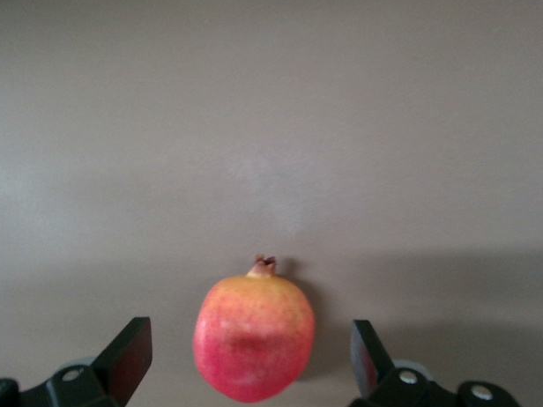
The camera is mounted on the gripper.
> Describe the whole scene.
A red and yellow pomegranate rests on a plain greyish surface, with its crown pointing toward the top of the photo. Two dark gripper fingers reach in from the bottom edge, one on each side of it. Soft shadows fall to the right.
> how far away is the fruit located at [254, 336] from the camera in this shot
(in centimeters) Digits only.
18.9
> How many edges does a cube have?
12 edges
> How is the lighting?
The lighting is dim and soft, with shadows falling toward the right.
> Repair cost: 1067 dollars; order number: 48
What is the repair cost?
1067 dollars
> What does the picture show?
A pomegranate on a plain grey surface between the two dark fingers of a gripper.
